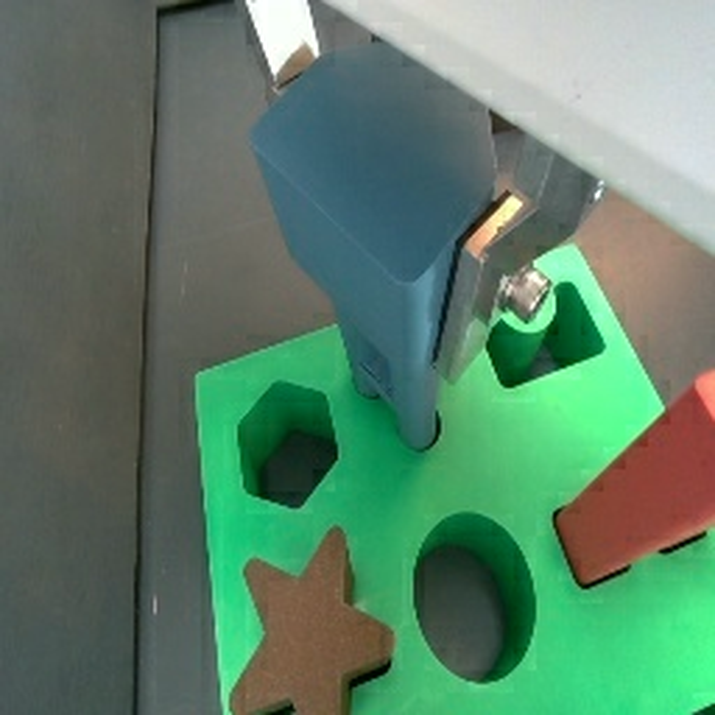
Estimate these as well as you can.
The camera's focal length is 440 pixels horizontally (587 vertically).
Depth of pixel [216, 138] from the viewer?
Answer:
Approx. 38.8 cm
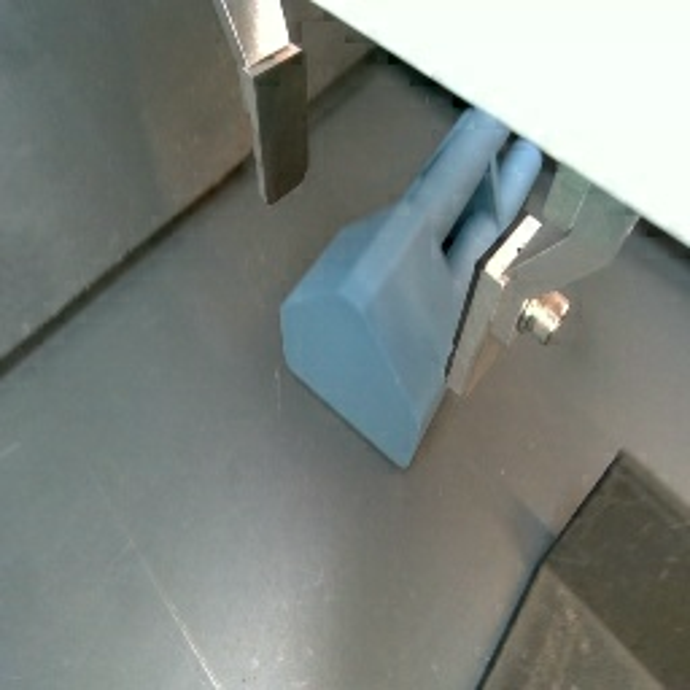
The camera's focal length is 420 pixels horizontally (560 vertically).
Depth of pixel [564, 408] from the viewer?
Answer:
Approx. 18.3 cm
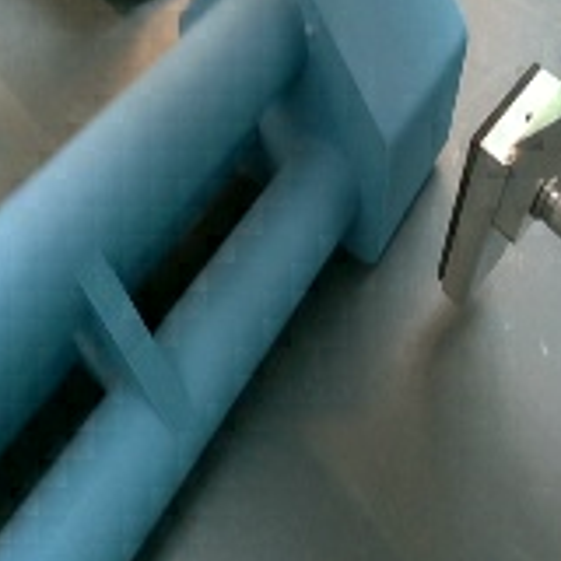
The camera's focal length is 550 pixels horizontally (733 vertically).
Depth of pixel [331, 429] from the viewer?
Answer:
Approx. 12.1 cm
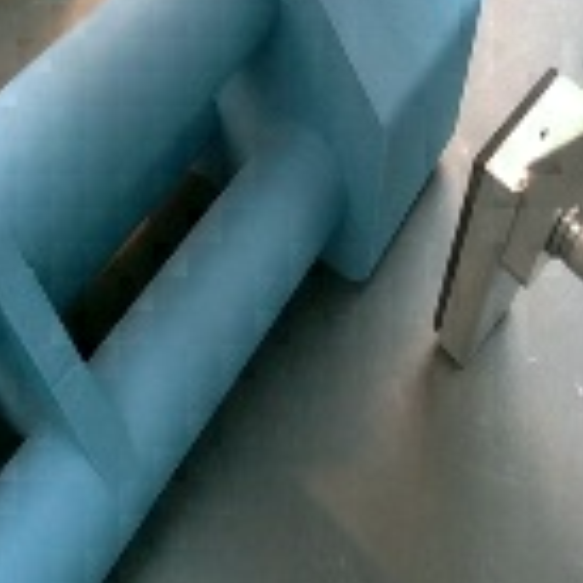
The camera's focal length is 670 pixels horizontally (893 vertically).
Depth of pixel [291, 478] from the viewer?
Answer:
Approx. 11.5 cm
